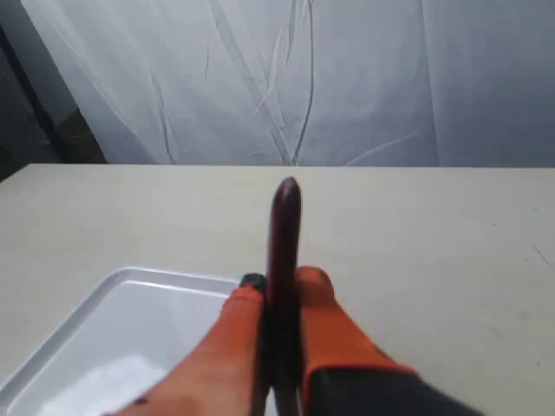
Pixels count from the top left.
Question: Is distance camera to the surface at <199, 334> smaller than 170 mm? (yes/no)
Answer: no

Question: Find a can and give the pixel.
Answer: no can in view

Question: How far is the surface at <173, 291> from where the picture was taken?
Answer: approx. 445 mm

Question: Which one is more in the foreground, the tray near <105, 347> or the surface at <346, 399>?
Answer: the surface at <346, 399>

